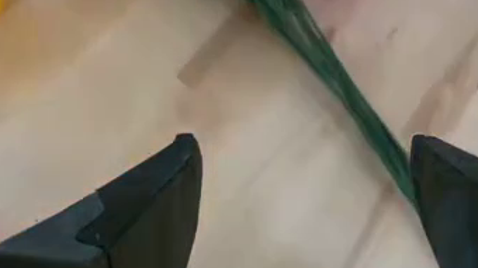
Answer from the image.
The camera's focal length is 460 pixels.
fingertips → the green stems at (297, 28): 13 cm
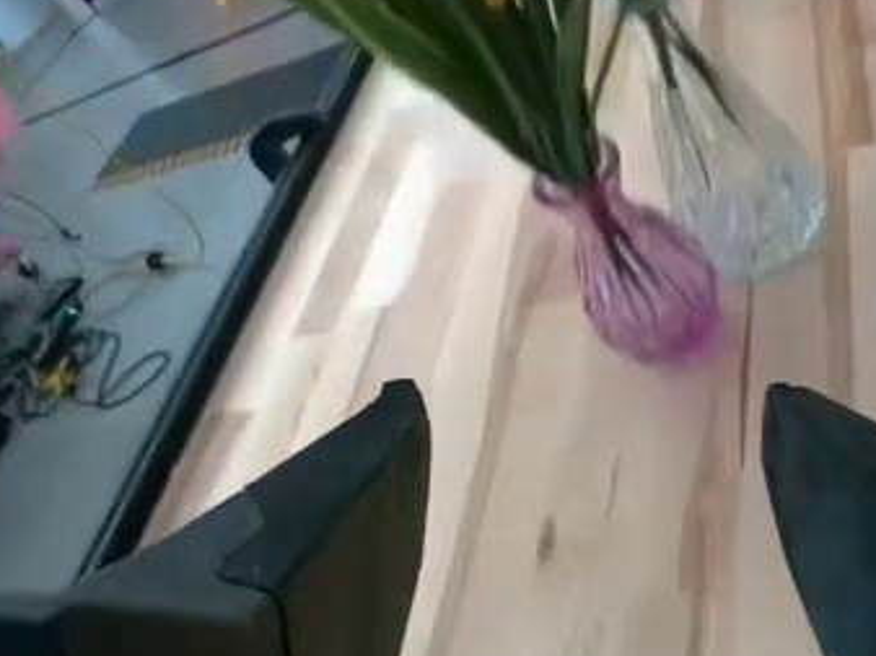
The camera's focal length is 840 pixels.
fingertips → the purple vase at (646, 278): 24 cm
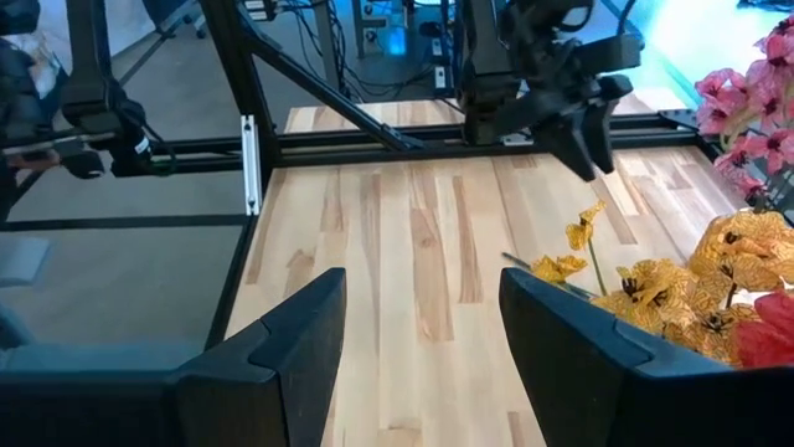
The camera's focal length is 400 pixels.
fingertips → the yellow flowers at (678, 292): 13 cm
